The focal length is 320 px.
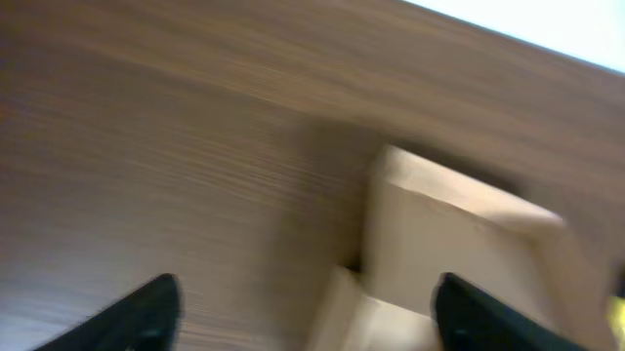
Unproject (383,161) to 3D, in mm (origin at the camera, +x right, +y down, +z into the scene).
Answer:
(76, -17, 348)

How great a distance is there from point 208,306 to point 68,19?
0.324m

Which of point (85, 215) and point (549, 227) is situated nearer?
point (85, 215)

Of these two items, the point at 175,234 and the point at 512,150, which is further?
the point at 512,150

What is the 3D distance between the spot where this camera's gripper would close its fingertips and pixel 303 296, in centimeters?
25.9

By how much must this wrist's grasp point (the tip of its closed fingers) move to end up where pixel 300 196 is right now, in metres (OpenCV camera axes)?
(-0.014, -0.012, 0.243)

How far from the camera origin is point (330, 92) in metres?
0.343

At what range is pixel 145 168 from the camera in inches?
12.64

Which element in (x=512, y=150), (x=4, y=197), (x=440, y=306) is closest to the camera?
(x=440, y=306)

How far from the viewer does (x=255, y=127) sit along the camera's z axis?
33.4 cm

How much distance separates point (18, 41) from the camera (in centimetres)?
31.0

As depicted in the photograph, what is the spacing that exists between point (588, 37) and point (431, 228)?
0.281m

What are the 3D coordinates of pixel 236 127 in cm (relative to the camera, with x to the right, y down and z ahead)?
(-8.1, -5.2, 33.2)

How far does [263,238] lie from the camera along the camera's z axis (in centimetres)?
33.3

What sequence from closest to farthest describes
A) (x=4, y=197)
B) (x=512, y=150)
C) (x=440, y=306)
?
(x=440, y=306), (x=4, y=197), (x=512, y=150)

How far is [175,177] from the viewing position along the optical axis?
0.324 metres

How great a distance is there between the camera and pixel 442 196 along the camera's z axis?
339mm

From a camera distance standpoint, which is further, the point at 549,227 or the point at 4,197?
the point at 549,227

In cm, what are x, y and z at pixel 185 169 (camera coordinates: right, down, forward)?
(-13.3, -0.8, 32.5)

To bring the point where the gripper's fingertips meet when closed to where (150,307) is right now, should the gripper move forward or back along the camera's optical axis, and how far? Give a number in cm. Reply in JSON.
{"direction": "back", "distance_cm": 1.7}

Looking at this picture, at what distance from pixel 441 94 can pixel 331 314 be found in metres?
0.273

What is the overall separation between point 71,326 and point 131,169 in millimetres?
166

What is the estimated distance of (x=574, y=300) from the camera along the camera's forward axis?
1.076ft

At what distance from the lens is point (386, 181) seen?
34.5cm

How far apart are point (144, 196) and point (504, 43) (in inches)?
17.12

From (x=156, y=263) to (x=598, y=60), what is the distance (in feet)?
1.815

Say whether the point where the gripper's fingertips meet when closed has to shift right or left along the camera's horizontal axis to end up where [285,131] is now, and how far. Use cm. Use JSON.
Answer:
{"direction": "left", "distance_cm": 2.9}
